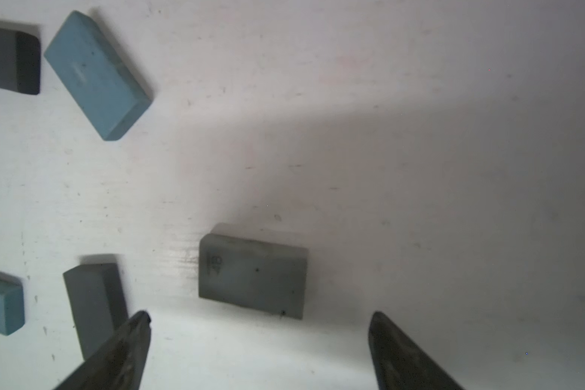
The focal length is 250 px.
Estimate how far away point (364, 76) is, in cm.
8.9
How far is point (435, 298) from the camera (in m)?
0.095
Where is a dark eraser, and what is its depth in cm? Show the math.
Pixel: (94, 301)
Edges: (72, 314), (126, 301)
Size in pixels = sqrt((126 - 72)^2 + (314 - 301)^2) = 56 px
Actual size ≈ 2.7 cm
Distance = focal length * actual size / size in pixels = 250 * 2.7 / 56 = 12.1 cm
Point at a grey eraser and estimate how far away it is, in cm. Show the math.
Pixel: (253, 275)
Edges: (197, 266), (305, 284)
Size in pixels = sqrt((305 - 197)^2 + (284 - 266)^2) = 109 px
Actual size ≈ 4.4 cm
Distance = focal length * actual size / size in pixels = 250 * 4.4 / 109 = 10.1 cm
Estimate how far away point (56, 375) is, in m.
0.148
